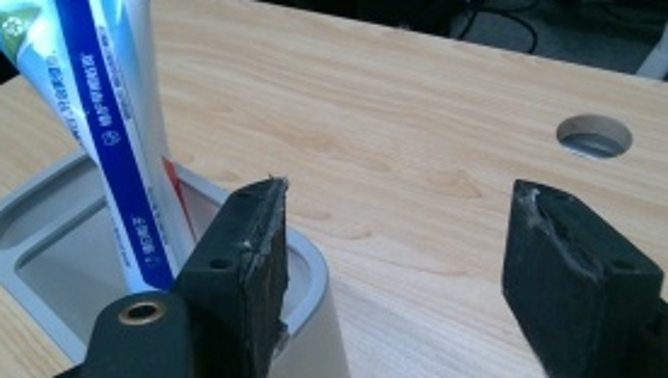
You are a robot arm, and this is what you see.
The camera is separated from the holder seen at column 315, row 275 by 0.171 metres.
The scene depth at the tube seen at column 102, row 95 is 0.172 metres.
For the spot at column 156, row 342 versus the spot at column 301, row 90, closer to the camera is the spot at column 156, row 342.
The z-distance from the camera to the spot at column 8, row 86 is 0.561 metres.
Depth-wise, of the spot at column 32, row 282 and the spot at column 465, row 262, the nearer is the spot at column 32, row 282.
In camera coordinates, the spot at column 134, row 199 has a depth of 0.184 metres.
The actual distance between the tube seen at column 102, row 95 and the holder seen at column 315, row 275 is close to 0.089 metres.
